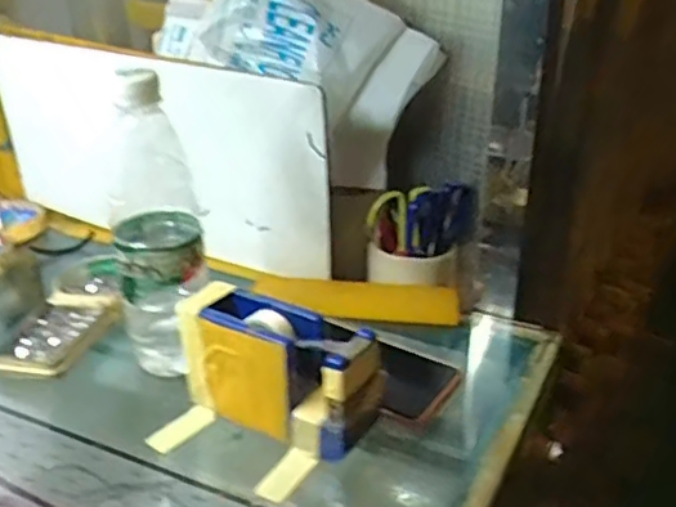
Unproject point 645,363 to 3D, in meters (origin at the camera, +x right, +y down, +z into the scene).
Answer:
(0.535, 0.191, 1.249)

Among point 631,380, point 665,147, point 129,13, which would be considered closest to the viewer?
point 665,147

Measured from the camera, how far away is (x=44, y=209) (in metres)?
0.852

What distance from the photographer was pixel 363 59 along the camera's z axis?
2.126ft

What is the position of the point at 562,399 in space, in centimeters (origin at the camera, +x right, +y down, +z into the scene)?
(35.1, 22.9, 112.7)

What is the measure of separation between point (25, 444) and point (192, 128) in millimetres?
326

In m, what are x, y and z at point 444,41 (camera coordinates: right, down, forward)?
(0.097, -0.192, 0.650)

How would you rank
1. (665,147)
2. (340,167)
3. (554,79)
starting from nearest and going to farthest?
1. (554,79)
2. (340,167)
3. (665,147)

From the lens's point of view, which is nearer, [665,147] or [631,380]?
[665,147]

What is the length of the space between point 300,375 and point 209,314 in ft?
0.250

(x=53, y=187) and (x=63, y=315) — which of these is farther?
(x=53, y=187)

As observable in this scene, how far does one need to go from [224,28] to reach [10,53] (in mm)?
273

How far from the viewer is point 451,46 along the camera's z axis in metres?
0.645

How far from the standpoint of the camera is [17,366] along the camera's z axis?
55.4cm

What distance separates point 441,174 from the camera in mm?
711

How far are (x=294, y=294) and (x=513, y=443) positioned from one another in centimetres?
28.4

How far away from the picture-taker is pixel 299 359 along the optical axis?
0.454m

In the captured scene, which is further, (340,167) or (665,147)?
(665,147)

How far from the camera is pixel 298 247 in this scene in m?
0.682

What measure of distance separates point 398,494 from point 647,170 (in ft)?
1.649

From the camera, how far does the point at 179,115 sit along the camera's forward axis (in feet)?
2.239

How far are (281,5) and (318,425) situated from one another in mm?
381

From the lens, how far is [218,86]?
639mm
